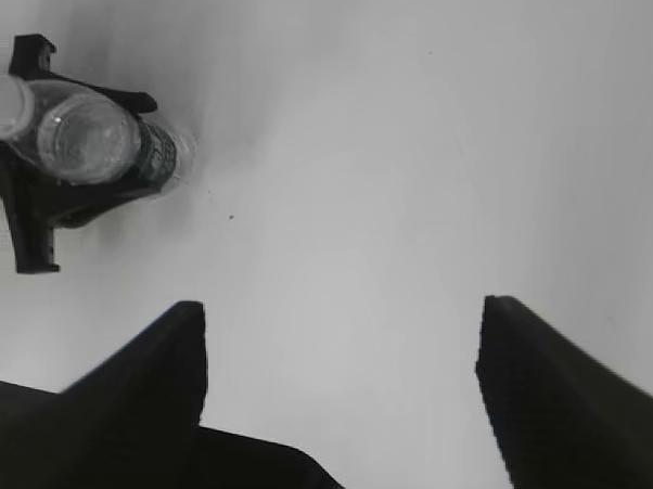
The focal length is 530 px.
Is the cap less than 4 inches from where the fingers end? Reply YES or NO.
NO
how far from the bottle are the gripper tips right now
About 9.5 inches
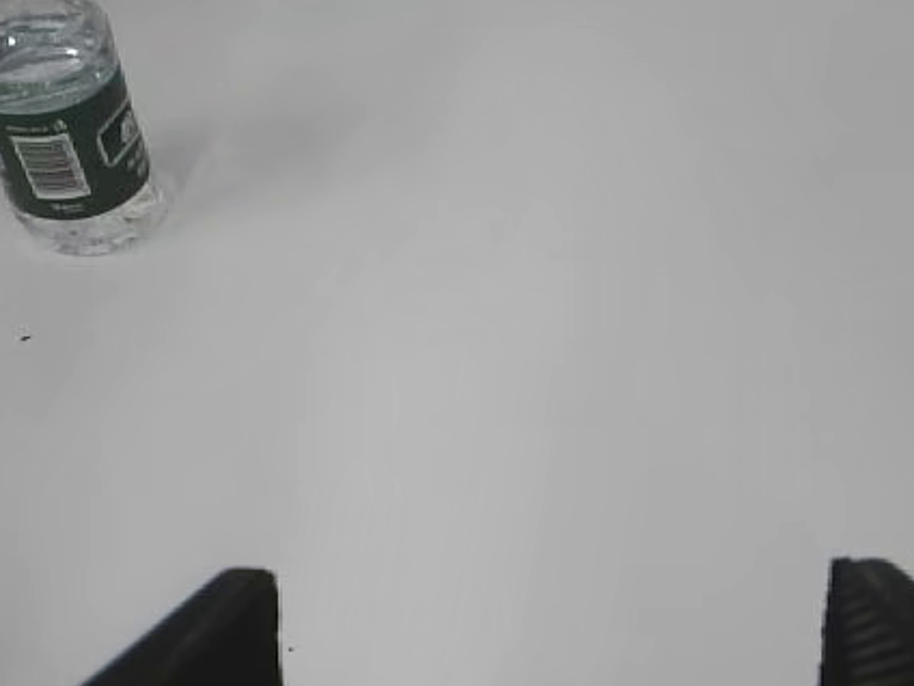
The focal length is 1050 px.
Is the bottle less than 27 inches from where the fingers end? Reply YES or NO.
YES
